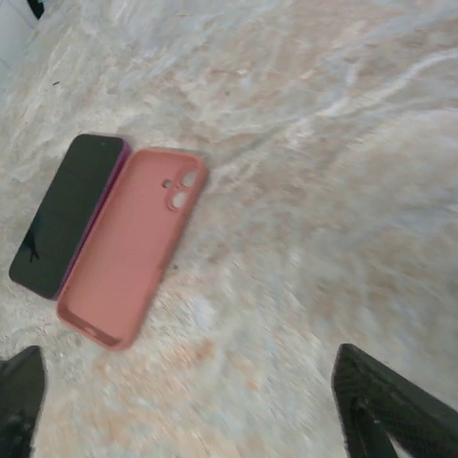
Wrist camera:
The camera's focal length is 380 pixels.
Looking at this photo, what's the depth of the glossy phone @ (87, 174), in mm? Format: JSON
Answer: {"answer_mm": 324}
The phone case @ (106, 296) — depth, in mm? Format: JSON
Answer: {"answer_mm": 272}
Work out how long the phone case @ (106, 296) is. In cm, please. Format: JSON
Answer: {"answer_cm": 15.2}
